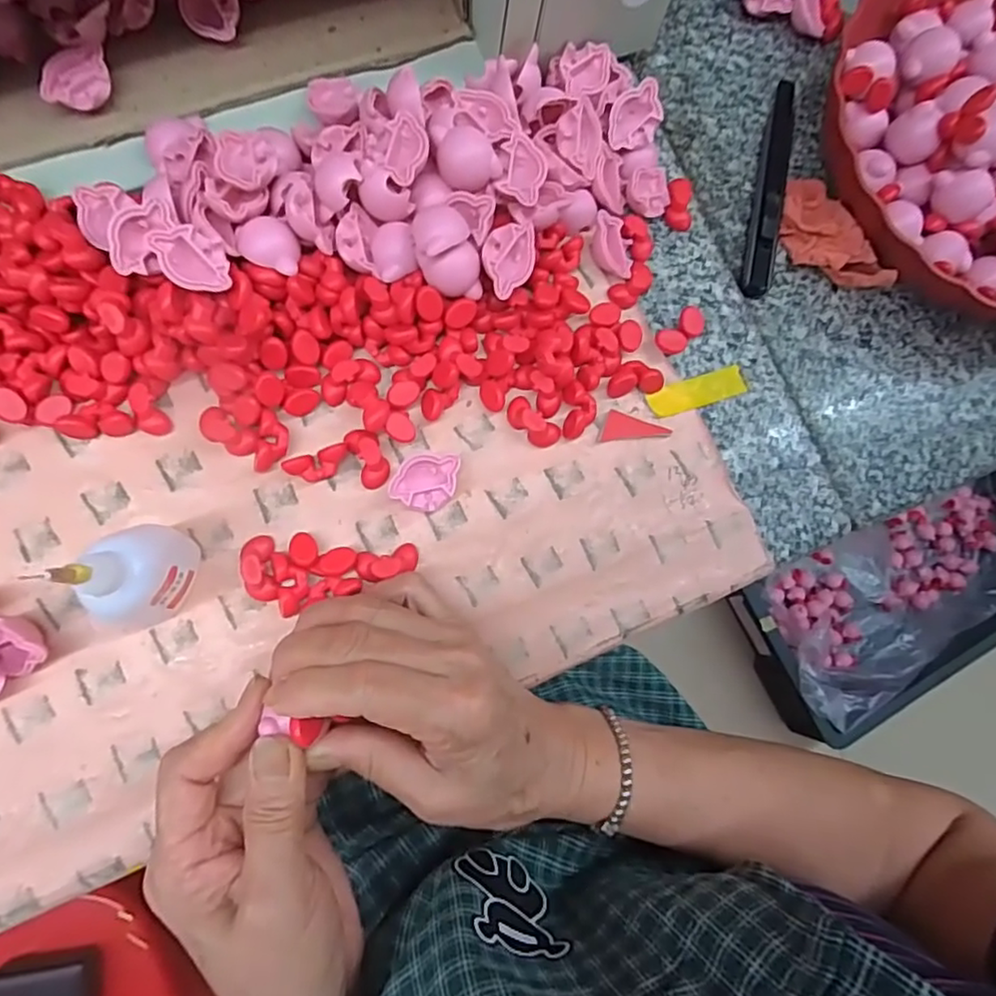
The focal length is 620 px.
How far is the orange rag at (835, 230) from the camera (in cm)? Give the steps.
Edge pixels: (789, 180), (878, 288)
Real size across the line of sight: about 8.4 cm
Size in pixels = sqrt((878 - 789)^2 + (288 - 180)^2) = 140 px
Depth = focal length * real size / size in pixels = 620 * 8.4 / 140 = 37.2 cm
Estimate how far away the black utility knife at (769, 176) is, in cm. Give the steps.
Edge pixels: (789, 81), (751, 297)
Real size across the line of sight: about 13.5 cm
Size in pixels = sqrt((789 - 751)^2 + (297 - 81)^2) = 219 px
Depth = focal length * real size / size in pixels = 620 * 13.5 / 219 = 38.2 cm
